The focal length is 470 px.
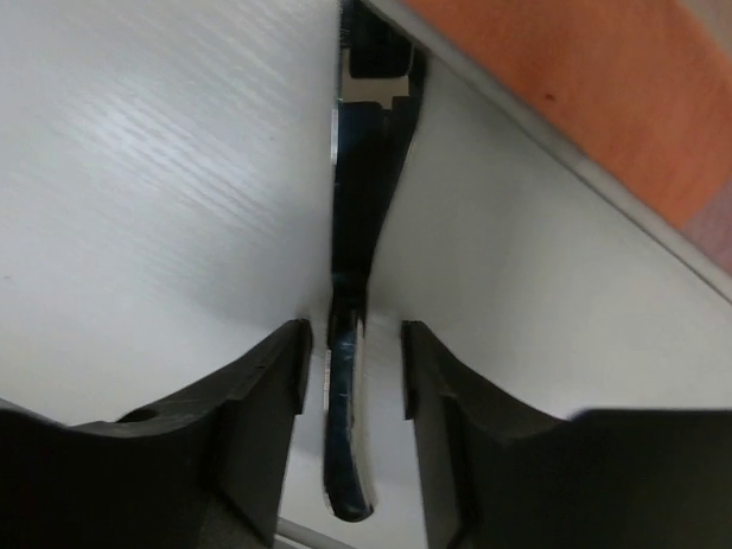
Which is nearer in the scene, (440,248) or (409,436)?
(440,248)

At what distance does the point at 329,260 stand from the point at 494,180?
52mm

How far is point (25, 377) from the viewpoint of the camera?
161 mm

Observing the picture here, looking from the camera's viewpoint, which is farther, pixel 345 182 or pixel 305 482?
pixel 305 482

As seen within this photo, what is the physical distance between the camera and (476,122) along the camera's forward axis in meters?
0.119

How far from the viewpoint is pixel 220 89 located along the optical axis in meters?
0.115

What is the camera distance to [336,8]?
0.106 meters

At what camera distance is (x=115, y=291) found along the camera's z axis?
0.143 m

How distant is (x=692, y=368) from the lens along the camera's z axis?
0.515 ft

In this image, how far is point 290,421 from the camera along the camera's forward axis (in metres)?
0.124

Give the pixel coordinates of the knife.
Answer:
(350,465)

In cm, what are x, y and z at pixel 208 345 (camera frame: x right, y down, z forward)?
(-5.2, 2.3, 15.3)

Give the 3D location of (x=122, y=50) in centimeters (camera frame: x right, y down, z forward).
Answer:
(-5.8, -5.4, 11.1)

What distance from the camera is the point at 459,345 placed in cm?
15.3

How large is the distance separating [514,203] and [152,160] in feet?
0.325

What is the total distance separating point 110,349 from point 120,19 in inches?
3.94

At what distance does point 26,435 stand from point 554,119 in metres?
0.109

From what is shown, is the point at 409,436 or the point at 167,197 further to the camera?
the point at 409,436
